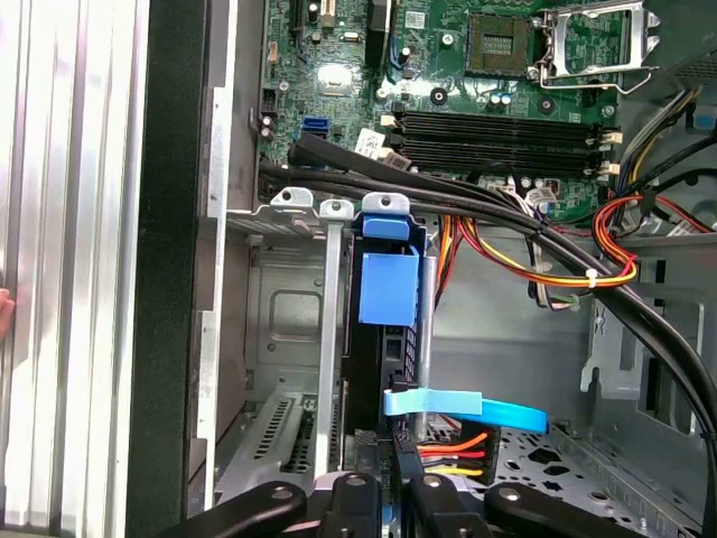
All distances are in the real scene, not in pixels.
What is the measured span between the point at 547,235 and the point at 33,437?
0.373 meters

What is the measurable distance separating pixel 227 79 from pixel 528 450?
10.84 inches

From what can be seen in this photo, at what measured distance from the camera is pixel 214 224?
154 millimetres

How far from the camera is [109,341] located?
316 millimetres

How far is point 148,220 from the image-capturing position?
144mm

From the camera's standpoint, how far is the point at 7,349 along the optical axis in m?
0.316

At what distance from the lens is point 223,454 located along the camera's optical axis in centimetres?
22.2

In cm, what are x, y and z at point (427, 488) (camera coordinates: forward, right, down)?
(10.9, 1.7, 5.3)

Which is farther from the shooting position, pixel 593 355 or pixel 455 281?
pixel 455 281

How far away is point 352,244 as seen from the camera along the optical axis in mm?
169

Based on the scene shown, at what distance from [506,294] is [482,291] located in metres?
0.019

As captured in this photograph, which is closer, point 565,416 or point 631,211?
point 631,211

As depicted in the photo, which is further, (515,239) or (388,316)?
(515,239)

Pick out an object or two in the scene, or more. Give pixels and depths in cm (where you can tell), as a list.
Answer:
- disk [389,286]: 16.2 cm
- blue flat cable [465,407]

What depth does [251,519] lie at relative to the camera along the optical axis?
0.308 ft

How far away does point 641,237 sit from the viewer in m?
0.281

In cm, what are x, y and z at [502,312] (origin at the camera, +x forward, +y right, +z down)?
(32.5, 10.6, 2.8)

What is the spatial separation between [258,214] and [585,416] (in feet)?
0.948
